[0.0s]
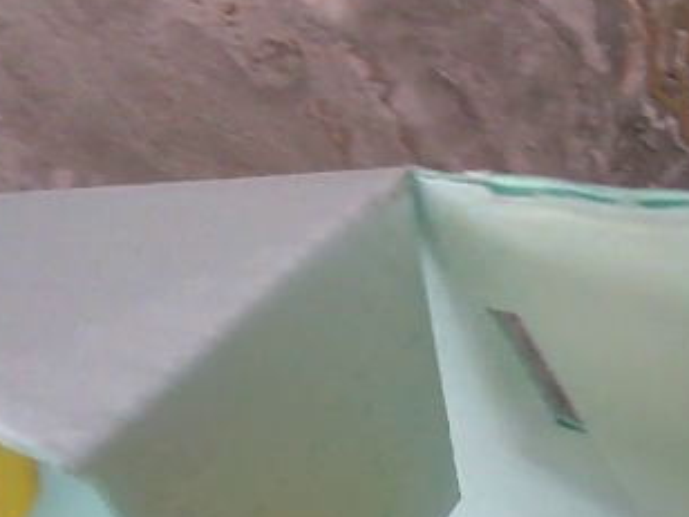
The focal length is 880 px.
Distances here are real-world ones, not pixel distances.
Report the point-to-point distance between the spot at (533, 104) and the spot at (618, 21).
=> 3.0 centimetres or so.
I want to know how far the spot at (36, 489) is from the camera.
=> The depth is 20.0 centimetres.
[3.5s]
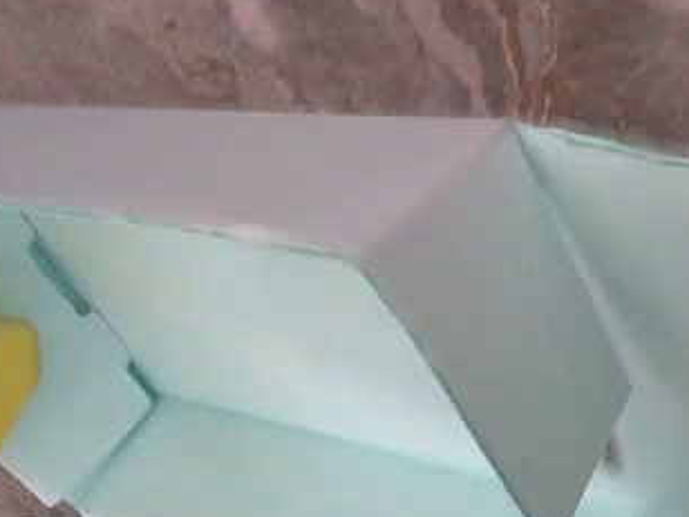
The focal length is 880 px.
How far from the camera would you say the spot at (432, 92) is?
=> Looks like 29.6 centimetres.
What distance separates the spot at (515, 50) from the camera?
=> Maybe 28.9 centimetres.
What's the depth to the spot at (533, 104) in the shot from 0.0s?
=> It's 22.5 centimetres away.
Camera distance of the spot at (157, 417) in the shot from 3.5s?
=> 26.2 centimetres, roughly.
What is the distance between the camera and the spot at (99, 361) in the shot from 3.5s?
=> It's about 24.8 centimetres away.
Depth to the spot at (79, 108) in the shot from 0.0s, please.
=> That's 32.5 centimetres.
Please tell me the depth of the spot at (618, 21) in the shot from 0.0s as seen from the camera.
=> Roughly 21.8 centimetres from the viewpoint.
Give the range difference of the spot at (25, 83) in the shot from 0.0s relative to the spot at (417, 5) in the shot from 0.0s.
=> My estimate is 9.2 centimetres.
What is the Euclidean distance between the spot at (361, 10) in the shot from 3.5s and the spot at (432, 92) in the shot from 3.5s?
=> ~4.6 centimetres
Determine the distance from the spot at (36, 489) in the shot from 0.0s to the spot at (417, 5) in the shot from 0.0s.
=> I'd say 16.1 centimetres.
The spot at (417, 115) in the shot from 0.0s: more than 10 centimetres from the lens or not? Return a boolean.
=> true
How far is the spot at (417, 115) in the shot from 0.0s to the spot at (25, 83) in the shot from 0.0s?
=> 17.3 centimetres
